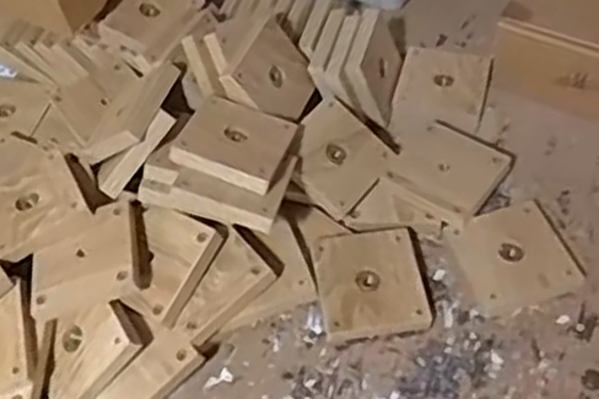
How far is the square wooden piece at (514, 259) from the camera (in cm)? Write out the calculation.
Endpoints: (462, 282), (564, 240)
True span ≈ 8.8 cm
Apparent span = √((564 - 462)² + (282 - 240)²) = 110 px
Focal length ≈ 790 px
Depth = focal length × true span / apparent span = 790 × 8.8 / 110 = 63.2 cm
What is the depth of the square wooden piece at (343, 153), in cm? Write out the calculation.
Endpoints: (302, 122), (374, 185)
True span ≈ 8.4 cm
Apparent span = √((374 - 302)² + (185 - 122)²) = 96 px
Depth = focal length × true span / apparent span = 790 × 8.4 / 96 = 69.1 cm
